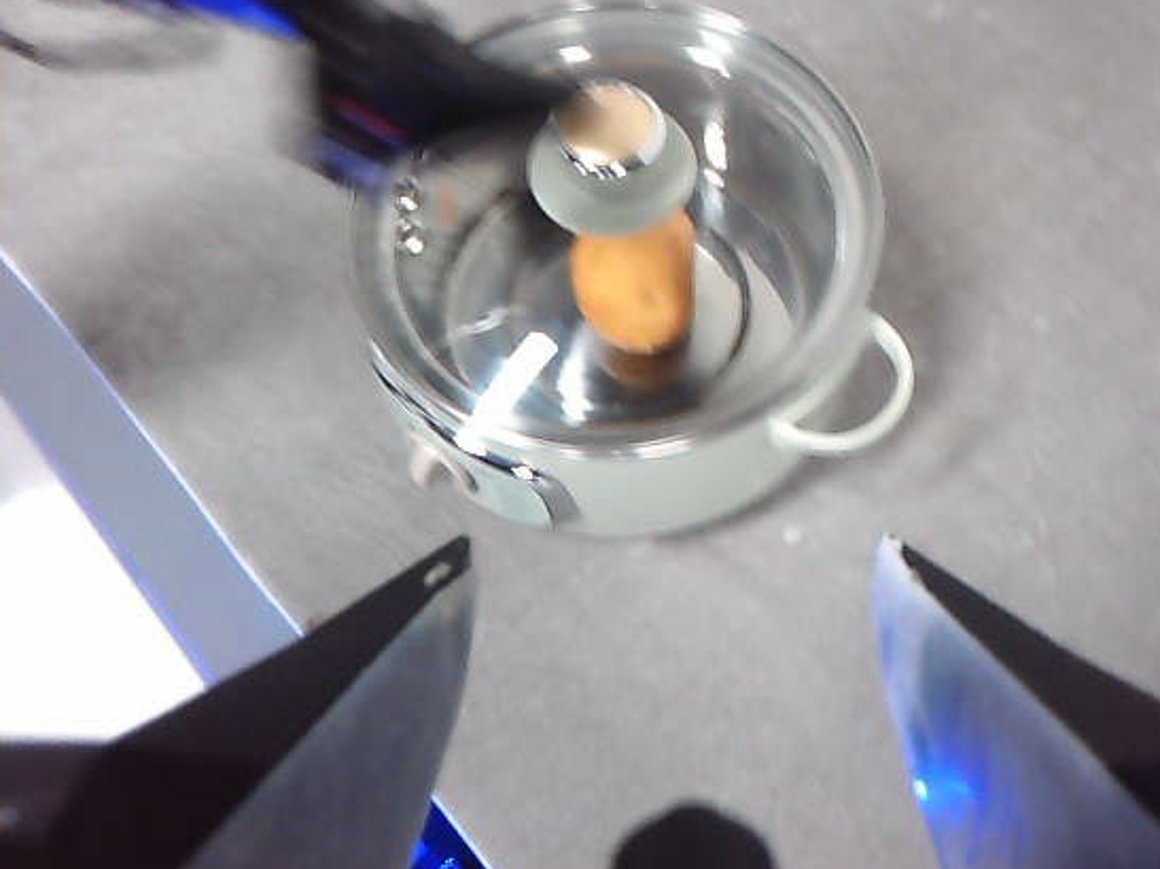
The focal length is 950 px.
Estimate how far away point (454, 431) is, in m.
0.403
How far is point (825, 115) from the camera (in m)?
0.447
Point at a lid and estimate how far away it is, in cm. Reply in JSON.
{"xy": [480, 331], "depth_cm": 52.0}
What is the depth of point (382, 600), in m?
0.106
